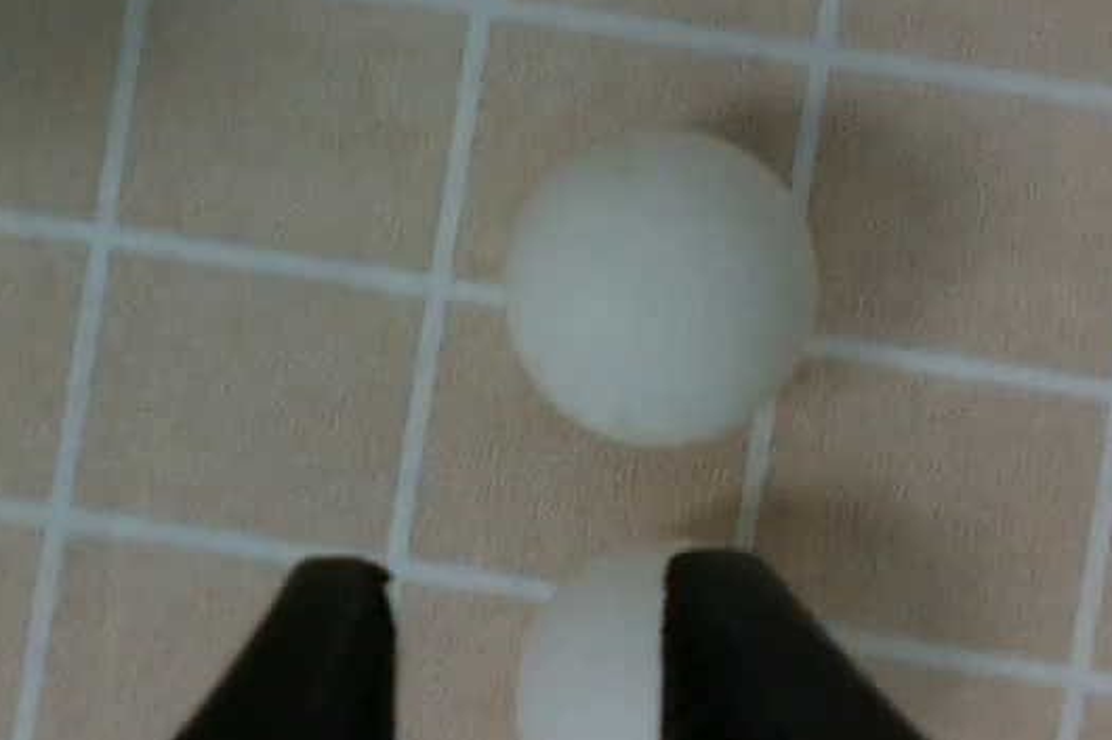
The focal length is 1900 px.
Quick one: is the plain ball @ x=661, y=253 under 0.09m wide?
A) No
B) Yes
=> B)
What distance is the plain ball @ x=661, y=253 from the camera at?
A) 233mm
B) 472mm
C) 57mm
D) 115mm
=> A)
